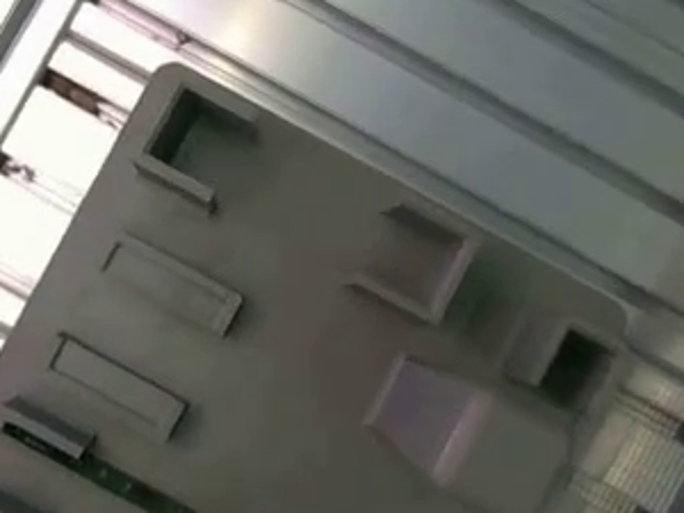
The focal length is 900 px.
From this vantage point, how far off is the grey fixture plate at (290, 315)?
Close to 0.36m.
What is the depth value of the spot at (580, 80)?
That's 0.39m.
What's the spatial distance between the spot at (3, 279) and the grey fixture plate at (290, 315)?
Roughly 0.12m.
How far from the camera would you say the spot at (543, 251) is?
That's 0.38m.
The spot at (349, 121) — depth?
The camera is 0.37m from the spot at (349, 121).
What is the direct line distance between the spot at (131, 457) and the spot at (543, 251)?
About 0.19m apart.
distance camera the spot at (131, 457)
The depth is 0.35m.
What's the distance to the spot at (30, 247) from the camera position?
Roughly 0.36m.
